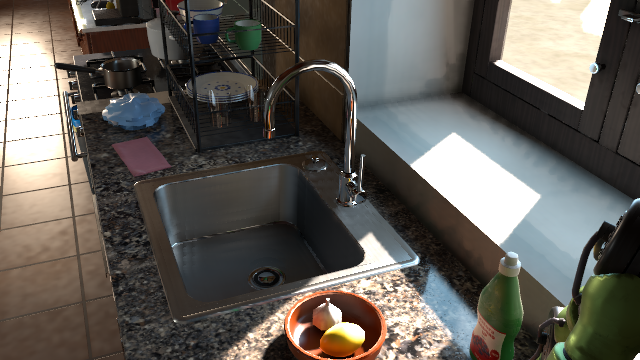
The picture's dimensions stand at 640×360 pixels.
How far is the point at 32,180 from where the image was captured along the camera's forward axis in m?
3.361

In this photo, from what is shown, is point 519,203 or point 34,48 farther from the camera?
point 34,48

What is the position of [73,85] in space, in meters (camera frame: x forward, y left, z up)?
(2.441, 0.979, 0.375)

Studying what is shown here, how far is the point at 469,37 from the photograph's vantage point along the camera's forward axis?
68.06 inches

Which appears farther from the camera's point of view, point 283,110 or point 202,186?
point 283,110

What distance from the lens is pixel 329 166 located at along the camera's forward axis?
160.5cm

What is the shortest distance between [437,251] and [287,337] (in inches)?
16.78

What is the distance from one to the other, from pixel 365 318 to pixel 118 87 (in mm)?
1449

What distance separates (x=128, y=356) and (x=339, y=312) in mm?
363

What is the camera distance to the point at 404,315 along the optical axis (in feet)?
3.687

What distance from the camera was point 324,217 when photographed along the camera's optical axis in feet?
4.823

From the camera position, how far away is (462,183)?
134.6cm

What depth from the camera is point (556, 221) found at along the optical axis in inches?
48.13

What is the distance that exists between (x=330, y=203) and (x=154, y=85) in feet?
3.668

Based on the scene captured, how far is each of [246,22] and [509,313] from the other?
107.1cm

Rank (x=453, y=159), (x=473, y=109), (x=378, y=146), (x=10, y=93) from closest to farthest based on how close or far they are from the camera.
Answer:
1. (x=453, y=159)
2. (x=378, y=146)
3. (x=473, y=109)
4. (x=10, y=93)

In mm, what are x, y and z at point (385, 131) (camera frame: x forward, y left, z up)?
(1568, -167, 124)

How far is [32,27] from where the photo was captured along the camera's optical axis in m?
5.829

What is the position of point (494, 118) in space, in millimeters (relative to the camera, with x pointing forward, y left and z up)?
(1652, -469, 165)

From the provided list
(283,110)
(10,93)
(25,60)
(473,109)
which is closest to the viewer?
(473,109)

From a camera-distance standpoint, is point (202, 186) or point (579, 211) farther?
point (202, 186)

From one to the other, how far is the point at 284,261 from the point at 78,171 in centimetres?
232.0

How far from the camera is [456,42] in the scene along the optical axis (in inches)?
67.86
